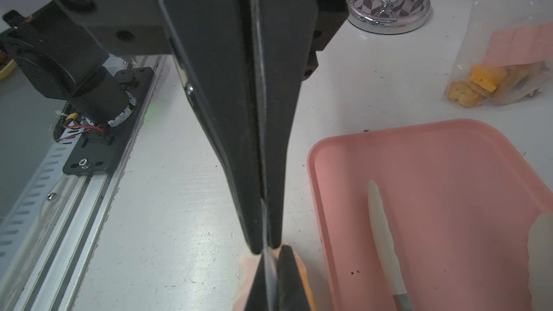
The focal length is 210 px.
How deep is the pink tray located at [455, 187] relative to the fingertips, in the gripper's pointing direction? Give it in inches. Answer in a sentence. Moving straight along its axis, the tool tip reaches the level of the pink tray located at [455, 187] after 4.2 inches.
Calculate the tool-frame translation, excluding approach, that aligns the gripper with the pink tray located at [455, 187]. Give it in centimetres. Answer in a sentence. Aligning the claw with the pink tray located at [455, 187] in the gripper frame takes 18.5 centimetres to the right and 4.6 centimetres down.
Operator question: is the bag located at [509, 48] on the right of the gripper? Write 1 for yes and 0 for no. 1
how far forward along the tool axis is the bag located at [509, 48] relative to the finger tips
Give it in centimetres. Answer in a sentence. In the pointing direction, the distance still to close between the jaws and the bag located at [509, 48] is 24.6 centimetres.
